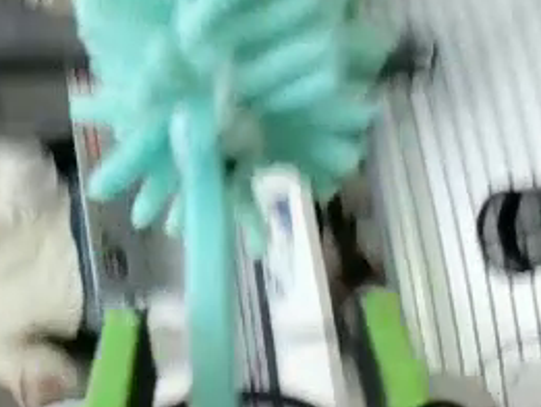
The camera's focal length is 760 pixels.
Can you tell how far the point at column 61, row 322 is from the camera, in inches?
56.7 inches, roughly.
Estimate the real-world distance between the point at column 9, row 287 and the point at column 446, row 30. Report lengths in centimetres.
Approximately 102.9 centimetres.
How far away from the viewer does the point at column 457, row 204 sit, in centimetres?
Close to 67.5 centimetres.
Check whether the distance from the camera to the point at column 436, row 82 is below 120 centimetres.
Yes
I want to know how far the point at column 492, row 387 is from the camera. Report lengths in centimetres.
Maybe 63.2 centimetres.
